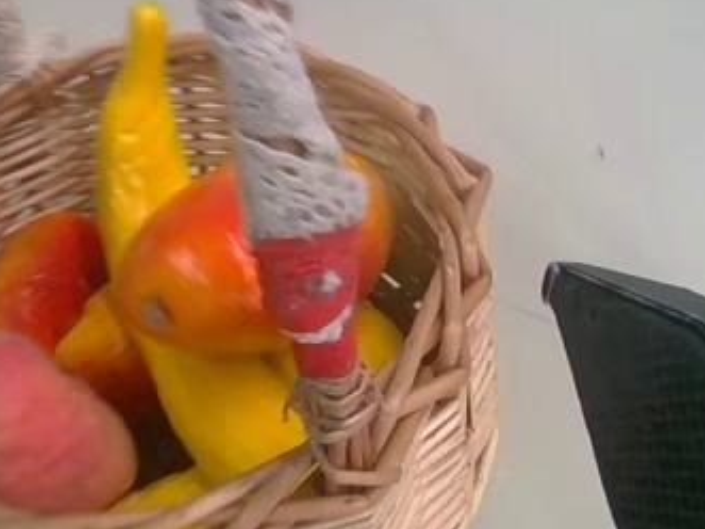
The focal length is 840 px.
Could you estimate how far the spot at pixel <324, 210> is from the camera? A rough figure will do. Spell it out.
Five inches
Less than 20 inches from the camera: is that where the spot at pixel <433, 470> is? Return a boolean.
True
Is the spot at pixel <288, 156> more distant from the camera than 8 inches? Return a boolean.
False
